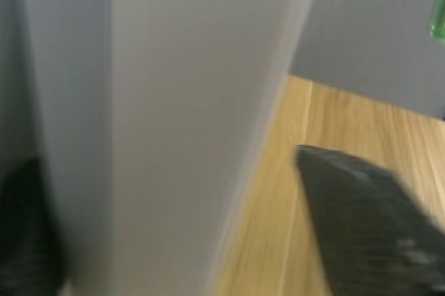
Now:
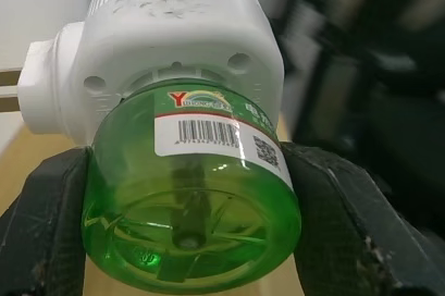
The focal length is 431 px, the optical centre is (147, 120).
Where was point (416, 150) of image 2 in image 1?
out of view
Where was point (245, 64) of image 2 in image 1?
out of view
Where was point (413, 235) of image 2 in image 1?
on the gripper
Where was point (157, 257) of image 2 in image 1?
moved
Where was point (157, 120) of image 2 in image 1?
out of view
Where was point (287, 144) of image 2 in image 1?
on the gripper
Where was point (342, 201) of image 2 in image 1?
on the gripper
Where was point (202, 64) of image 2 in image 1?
out of view
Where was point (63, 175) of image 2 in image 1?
on the gripper
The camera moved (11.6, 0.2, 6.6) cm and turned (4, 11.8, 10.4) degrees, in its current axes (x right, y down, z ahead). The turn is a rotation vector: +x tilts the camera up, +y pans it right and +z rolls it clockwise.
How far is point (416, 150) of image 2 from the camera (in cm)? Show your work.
Match in image 1: out of view, so can't triangulate
Estimated depth ≈ 86.3 cm
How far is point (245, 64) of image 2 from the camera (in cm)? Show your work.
Match in image 1: out of view, so can't triangulate
Estimated depth ≈ 10.1 cm
